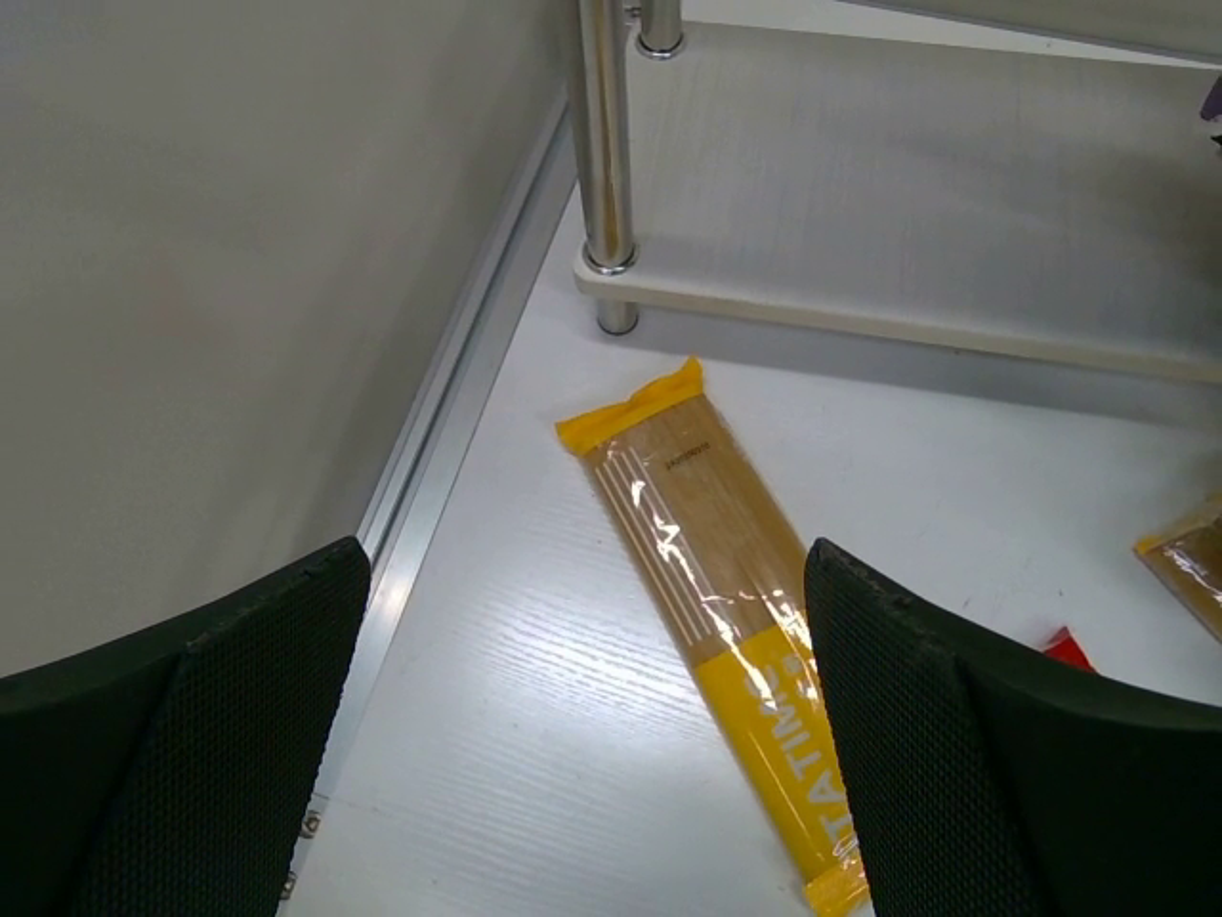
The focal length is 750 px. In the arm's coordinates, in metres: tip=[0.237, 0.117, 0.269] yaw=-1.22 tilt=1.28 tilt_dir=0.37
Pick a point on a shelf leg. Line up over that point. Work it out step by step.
Shelf leg: pixel (596, 29)
Going straight down, the gripper lands at: (625, 693)
Error right in the image ≈ -0.004 m
Error up in the image ≈ 0.206 m
Image right, in the arm's axes = (cos(yaw), sin(yaw)) = (cos(-1.22), sin(-1.22)) = (0.344, -0.939)
Image up, in the arm's axes = (-sin(yaw), cos(yaw)) = (0.939, 0.344)
Move = error right × image right + error up × image up = -0.004 × (0.344, -0.939) + 0.206 × (0.939, 0.344) = (0.192, 0.075) m
Target = tip + move = (0.237, 0.117) + (0.192, 0.075) = (0.429, 0.192) m
Length of the move = √(0.192² + 0.075²) = 0.206 m
Lined up before moving (within 0.02 m)? 0.206 ≥ 0.02, so no
